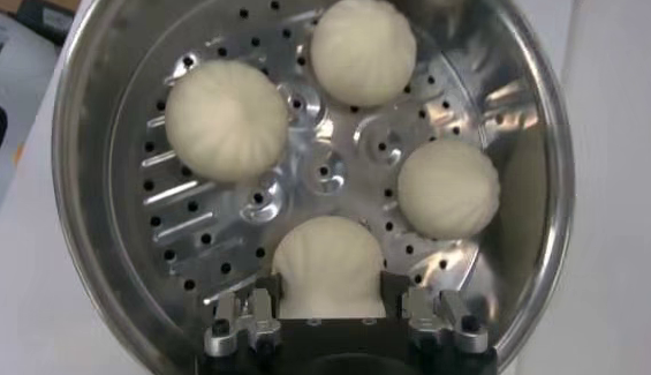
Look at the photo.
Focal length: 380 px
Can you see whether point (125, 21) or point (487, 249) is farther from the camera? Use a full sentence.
Of point (125, 21) and point (487, 249), the one farther from the camera is point (487, 249).

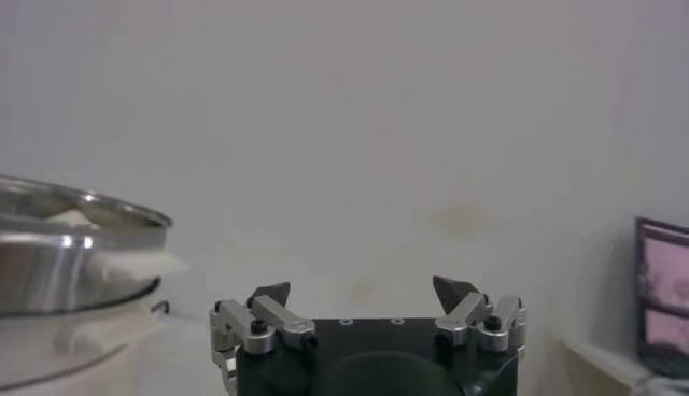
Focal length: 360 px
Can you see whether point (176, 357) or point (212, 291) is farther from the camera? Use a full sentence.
Of point (176, 357) and point (212, 291), the one farther from the camera is point (212, 291).

